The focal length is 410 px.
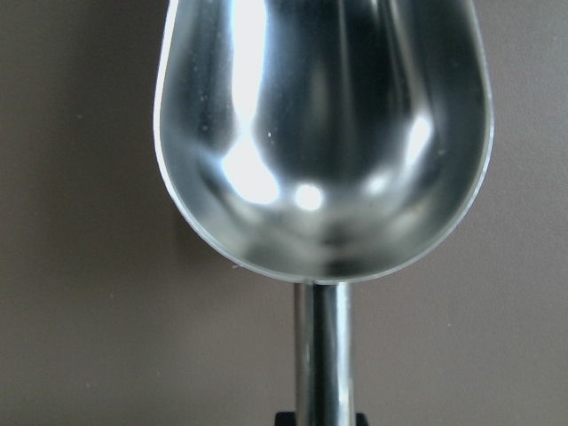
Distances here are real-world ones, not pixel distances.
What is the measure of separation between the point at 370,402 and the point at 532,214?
11.1cm

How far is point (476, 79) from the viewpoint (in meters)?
0.136

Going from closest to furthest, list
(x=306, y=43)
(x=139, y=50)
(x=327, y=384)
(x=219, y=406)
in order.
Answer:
(x=327, y=384) → (x=306, y=43) → (x=139, y=50) → (x=219, y=406)

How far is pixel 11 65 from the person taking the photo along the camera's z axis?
0.172 m

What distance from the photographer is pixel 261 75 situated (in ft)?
0.421

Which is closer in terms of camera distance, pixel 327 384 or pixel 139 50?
pixel 327 384

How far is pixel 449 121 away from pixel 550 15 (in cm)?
8.2

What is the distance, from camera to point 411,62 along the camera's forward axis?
0.425 ft

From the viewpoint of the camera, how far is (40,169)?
0.178 m

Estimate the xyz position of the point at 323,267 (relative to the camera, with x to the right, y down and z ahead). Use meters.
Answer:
(0.011, 0.015, 0.114)

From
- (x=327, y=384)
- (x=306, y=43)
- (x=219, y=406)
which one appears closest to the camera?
(x=327, y=384)

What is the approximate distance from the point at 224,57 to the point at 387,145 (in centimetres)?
5.7

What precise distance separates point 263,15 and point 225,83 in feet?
0.078

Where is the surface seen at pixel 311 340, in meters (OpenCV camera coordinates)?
(0.007, 0.032, 0.104)

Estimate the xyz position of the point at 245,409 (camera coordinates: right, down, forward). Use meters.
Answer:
(-0.019, 0.093, 0.193)

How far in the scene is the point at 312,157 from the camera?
0.131 metres

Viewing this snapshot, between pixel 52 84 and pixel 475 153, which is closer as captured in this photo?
pixel 475 153

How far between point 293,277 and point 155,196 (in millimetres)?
93

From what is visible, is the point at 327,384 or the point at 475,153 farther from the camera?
the point at 475,153

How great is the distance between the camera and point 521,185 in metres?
0.176

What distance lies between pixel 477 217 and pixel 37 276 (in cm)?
19.7

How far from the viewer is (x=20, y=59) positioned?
0.172m

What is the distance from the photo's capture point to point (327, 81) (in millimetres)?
131
